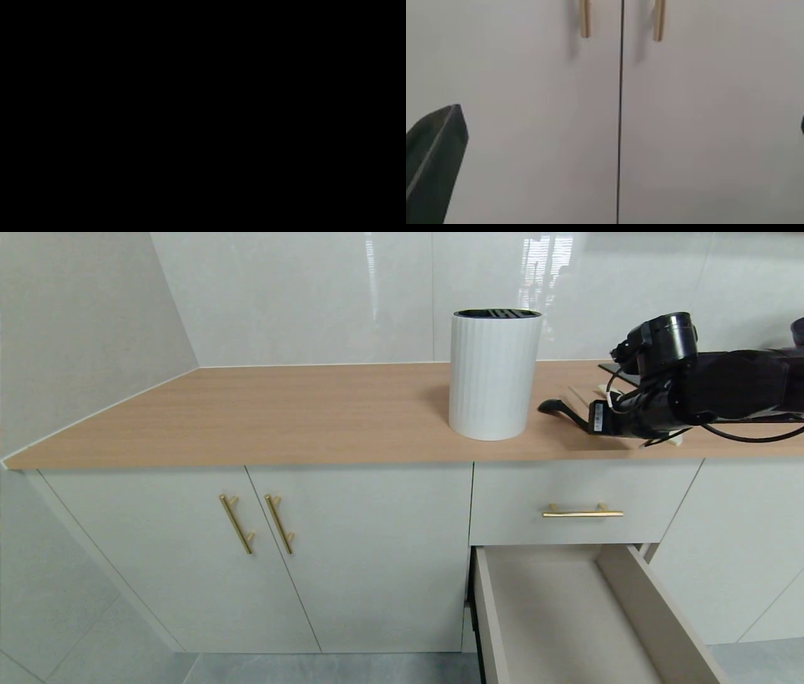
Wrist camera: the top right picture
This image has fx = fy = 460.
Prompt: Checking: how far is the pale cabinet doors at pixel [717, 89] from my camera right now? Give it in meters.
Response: around 0.559 m

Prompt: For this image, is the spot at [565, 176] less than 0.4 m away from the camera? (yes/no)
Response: no

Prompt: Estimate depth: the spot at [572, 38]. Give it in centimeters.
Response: around 52.2 cm

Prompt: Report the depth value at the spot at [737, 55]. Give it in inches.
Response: around 20.7 in

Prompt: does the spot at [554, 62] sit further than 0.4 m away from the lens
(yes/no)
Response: yes

